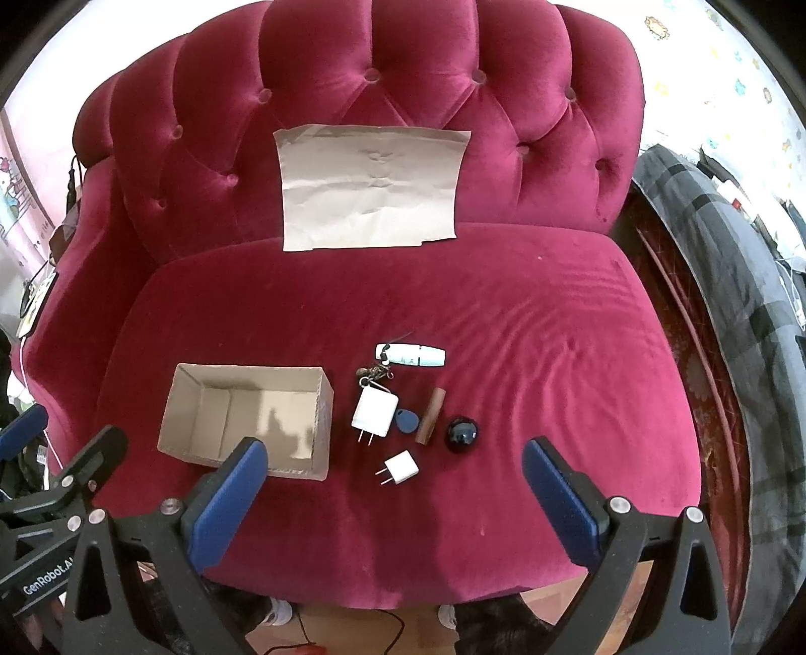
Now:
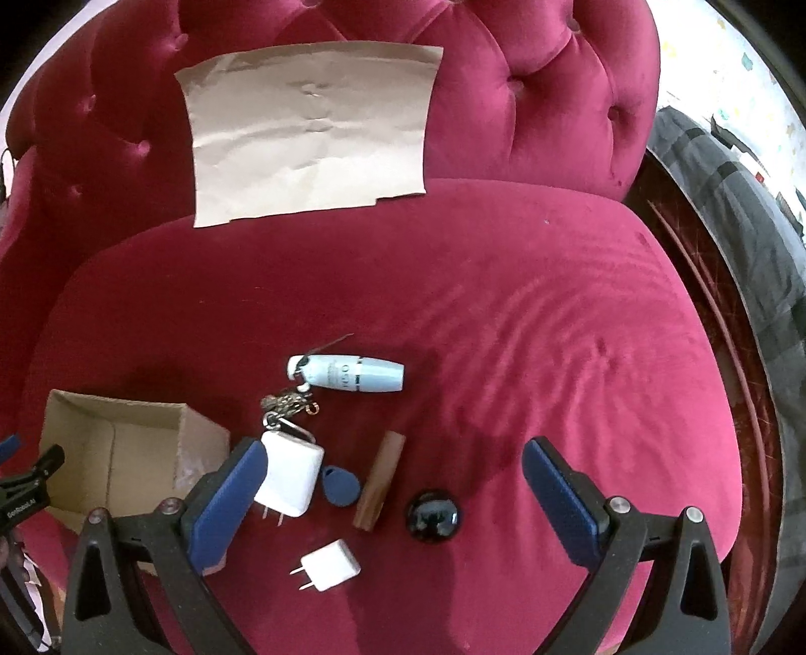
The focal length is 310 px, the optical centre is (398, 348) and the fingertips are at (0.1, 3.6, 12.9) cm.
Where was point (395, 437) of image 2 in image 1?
[440, 391]
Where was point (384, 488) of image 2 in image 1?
[433, 420]
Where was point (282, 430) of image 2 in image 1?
[372, 387]
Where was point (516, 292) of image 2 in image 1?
[514, 307]
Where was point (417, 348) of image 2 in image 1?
[451, 340]
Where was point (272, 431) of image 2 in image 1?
[366, 388]
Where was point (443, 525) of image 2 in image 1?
[467, 438]
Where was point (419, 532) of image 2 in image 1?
[454, 442]
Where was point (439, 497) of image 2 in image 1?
[465, 421]
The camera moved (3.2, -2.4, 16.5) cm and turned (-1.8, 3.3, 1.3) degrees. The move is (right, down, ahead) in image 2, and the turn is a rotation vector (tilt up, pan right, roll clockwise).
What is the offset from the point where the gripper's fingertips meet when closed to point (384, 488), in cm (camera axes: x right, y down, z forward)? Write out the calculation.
Match in image 1: (433, 420)
Lens distortion: too large to triangulate
Estimated depth ~ 19.6 cm
Right of the camera ~ -0.9 cm
Down from the camera ~ 9.6 cm
From the fingertips = (right, down, depth) - fingertips = (-0.9, 9.6, 19.6) - (0.1, 3.6, 12.9) = (-1.0, 6.0, 6.7) cm
Would closing now pinch that exact spot? no
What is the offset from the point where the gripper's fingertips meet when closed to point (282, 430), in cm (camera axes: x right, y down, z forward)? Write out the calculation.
Match in image 1: (372, 387)
Lens distortion: too large to triangulate
Estimated depth ~ 21.7 cm
Right of the camera ~ -8.8 cm
Down from the camera ~ 6.2 cm
From the fingertips = (right, down, depth) - fingertips = (-8.8, 6.2, 21.7) - (0.1, 3.6, 12.9) = (-8.9, 2.6, 8.8) cm
Would closing now pinch that exact spot? no
